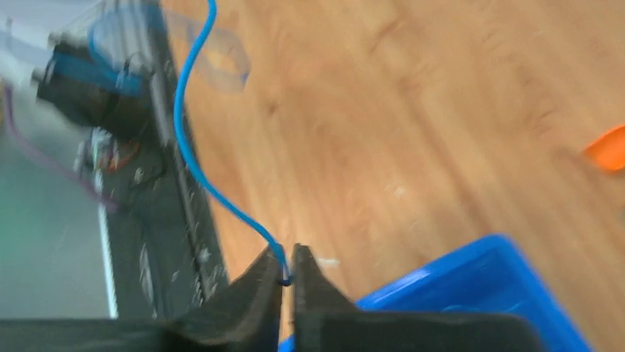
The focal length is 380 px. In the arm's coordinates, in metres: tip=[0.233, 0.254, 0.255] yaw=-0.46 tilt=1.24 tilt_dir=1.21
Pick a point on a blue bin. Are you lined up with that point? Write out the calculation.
Blue bin: pixel (482, 279)
Going straight down, the gripper lands at: (372, 309)
Offset right in the picture ≈ 0.094 m
Offset up in the picture ≈ 0.017 m
Picture right, in the arm's axes = (cos(yaw), sin(yaw)) = (cos(-0.46), sin(-0.46)) = (0.896, -0.444)
Picture up, in the arm's axes = (-sin(yaw), cos(yaw)) = (0.444, 0.896)
Move = offset right · picture right + offset up · picture up = 0.094 · (0.896, -0.444) + 0.017 · (0.444, 0.896) = (0.092, -0.027) m
New position = tip + move = (0.233, 0.254) + (0.092, -0.027) = (0.325, 0.227) m
Distance to move = √(0.092² + (-0.027)²) = 0.096 m
Lined up (within 0.02 m)? 0.096 ≥ 0.02, so no
